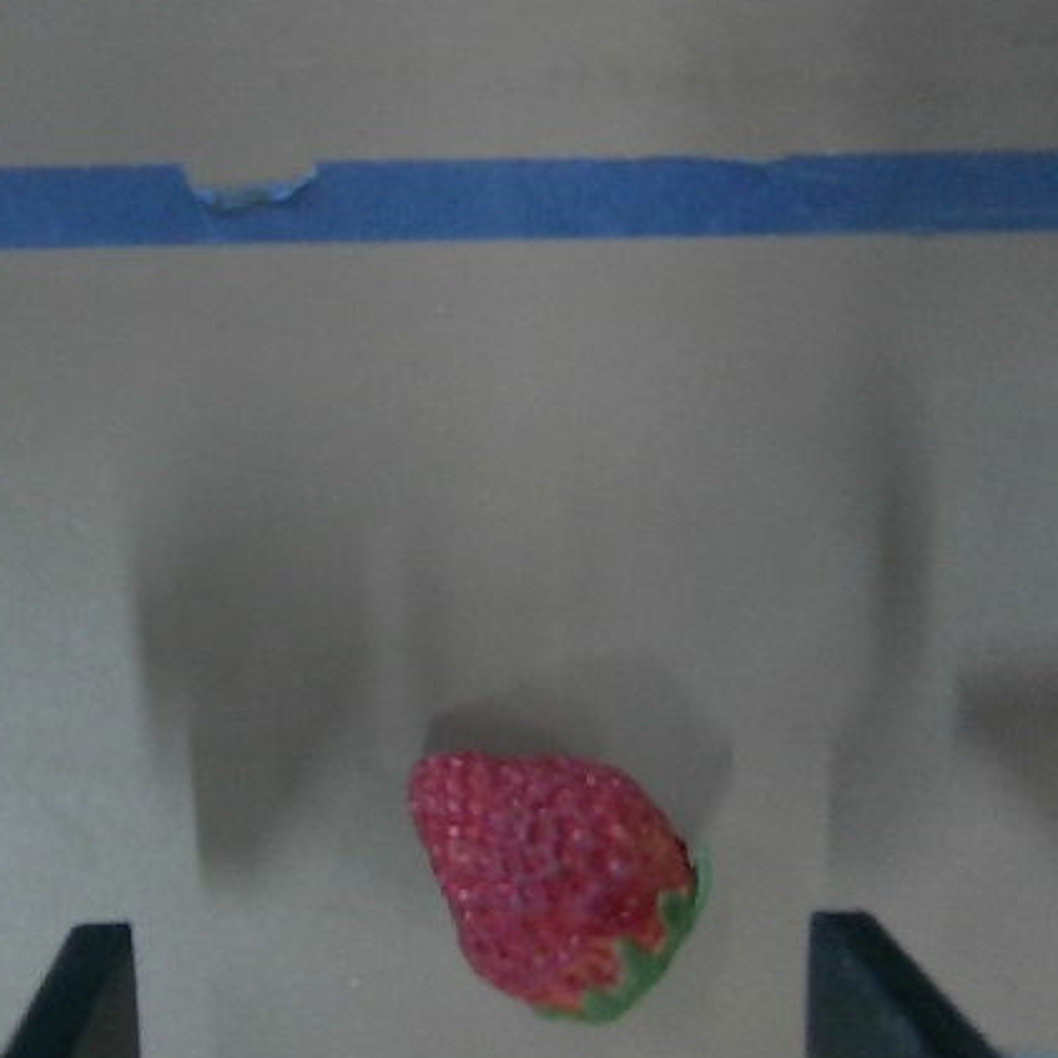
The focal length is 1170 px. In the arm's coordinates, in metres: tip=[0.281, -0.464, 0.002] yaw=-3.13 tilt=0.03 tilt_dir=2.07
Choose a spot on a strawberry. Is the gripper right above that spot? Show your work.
Strawberry: pixel (570, 885)
Going straight down, the gripper lands at: (462, 929)
Gap right in the picture ≈ 0.011 m
Gap up in the picture ≈ 0.017 m
Picture right, in the arm's axes = (cos(yaw), sin(yaw)) = (cos(-3.13), sin(-3.13)) = (-1.000, -0.012)
Picture up, in the arm's axes = (-sin(yaw), cos(yaw)) = (0.012, -1.000)
Move = gap right * picture right + gap up * picture up = 0.011 * (-1.000, -0.012) + 0.017 * (0.012, -1.000) = (-0.011, -0.017) m
Target = tip + move = (0.281, -0.464) + (-0.011, -0.017) = (0.270, -0.481) m
Distance to move = sqrt((-0.011)^2 + (-0.017)^2) = 0.02025 m
Lined up (within 0.02 m)? 0.02025 >= 0.02, so no
